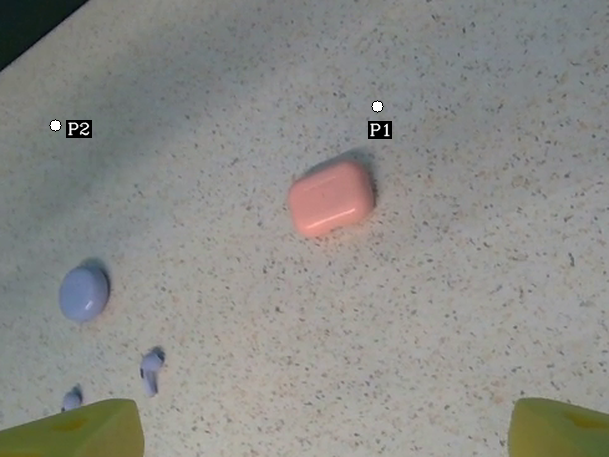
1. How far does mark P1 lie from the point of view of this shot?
13.8 inches
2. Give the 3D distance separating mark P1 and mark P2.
14.4 inches
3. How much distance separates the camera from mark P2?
20.8 inches
